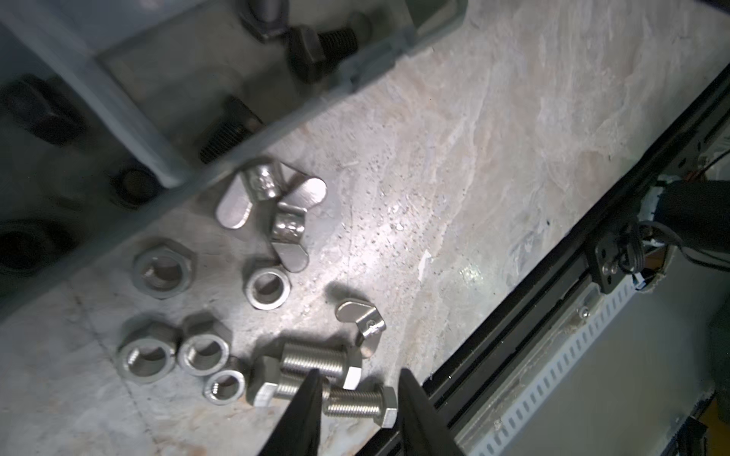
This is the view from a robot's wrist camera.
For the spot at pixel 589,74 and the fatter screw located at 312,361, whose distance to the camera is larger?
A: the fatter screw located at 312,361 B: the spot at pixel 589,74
B
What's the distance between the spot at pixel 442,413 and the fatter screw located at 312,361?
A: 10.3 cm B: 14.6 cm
B
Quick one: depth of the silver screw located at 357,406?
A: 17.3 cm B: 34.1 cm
A
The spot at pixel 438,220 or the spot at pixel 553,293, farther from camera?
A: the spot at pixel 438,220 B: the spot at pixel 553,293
B
